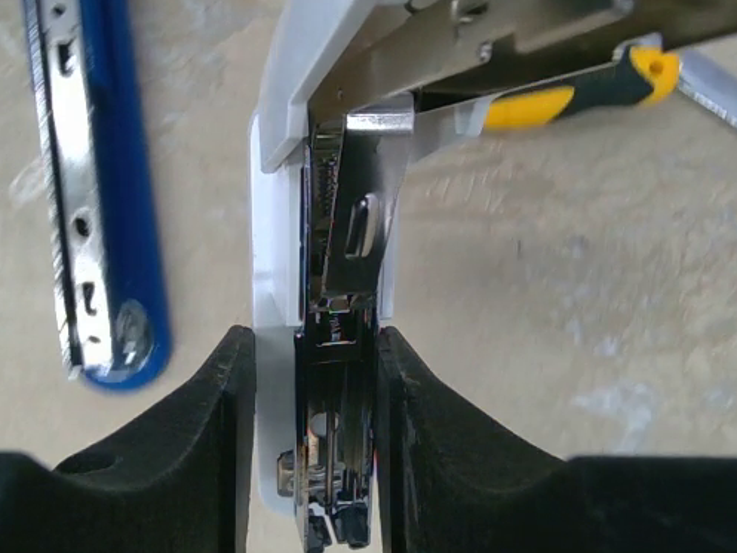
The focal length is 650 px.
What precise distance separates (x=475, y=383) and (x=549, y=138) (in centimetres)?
9.6

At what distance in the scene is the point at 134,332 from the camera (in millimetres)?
221

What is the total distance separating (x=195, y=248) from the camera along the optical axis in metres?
0.235

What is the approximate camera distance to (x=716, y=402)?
0.842 ft

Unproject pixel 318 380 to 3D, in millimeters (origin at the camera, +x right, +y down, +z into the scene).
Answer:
(-10, 21, 130)

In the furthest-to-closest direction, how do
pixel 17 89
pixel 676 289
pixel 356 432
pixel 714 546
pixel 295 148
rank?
pixel 676 289 > pixel 17 89 > pixel 356 432 > pixel 295 148 > pixel 714 546

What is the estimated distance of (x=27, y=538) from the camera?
0.036 meters

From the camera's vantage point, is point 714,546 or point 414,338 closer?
point 714,546

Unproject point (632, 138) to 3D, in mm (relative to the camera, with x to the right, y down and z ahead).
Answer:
(98, -52, 247)

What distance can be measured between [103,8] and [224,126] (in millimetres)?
57

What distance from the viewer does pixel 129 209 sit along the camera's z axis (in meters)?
0.221

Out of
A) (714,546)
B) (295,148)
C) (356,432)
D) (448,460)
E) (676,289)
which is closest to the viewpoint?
(714,546)

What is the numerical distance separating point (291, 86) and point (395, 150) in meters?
0.022

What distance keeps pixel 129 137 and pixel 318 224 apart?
135 millimetres

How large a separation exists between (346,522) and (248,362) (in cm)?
4.6

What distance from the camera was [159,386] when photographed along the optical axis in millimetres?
237

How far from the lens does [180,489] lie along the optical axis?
64 millimetres

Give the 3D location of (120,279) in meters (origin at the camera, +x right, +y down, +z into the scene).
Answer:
(-0.085, 0.001, 0.215)

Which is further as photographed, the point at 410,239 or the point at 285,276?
the point at 410,239

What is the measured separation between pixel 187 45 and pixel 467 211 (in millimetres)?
120

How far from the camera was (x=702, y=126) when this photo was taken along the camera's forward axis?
24.9 centimetres

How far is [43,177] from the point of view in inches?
9.00

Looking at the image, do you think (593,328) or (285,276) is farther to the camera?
(593,328)
